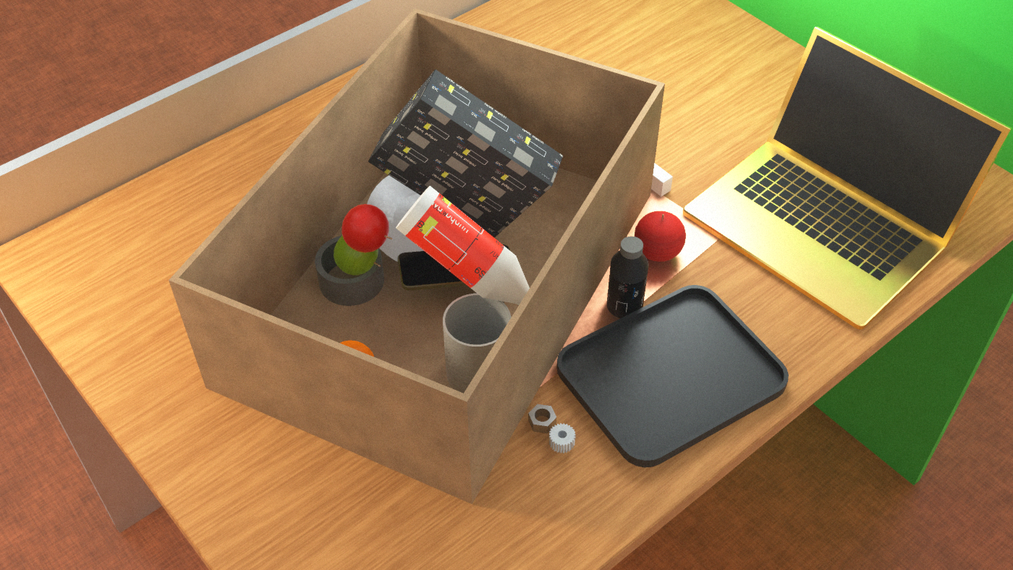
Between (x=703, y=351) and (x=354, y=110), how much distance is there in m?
0.596

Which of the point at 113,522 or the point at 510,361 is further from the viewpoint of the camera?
the point at 113,522

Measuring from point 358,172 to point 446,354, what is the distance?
1.220 ft

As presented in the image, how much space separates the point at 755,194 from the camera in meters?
1.746

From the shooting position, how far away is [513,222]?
1722mm

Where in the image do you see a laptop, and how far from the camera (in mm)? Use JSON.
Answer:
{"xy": [853, 181], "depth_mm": 1744}

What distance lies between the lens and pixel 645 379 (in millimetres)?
1532

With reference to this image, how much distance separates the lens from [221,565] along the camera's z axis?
1361 millimetres

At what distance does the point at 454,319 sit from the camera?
58.95 inches

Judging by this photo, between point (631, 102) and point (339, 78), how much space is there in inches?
22.32

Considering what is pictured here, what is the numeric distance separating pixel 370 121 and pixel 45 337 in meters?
0.549

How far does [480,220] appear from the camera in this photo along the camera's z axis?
1.629 meters

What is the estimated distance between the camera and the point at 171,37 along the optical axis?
11.088ft

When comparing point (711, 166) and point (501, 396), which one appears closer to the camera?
point (501, 396)

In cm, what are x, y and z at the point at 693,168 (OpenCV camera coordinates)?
(29.5, -18.4, 180.5)

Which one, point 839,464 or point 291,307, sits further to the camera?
point 839,464

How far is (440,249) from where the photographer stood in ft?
4.676

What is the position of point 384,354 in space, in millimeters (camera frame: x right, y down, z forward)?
(-166, 94, 1561)
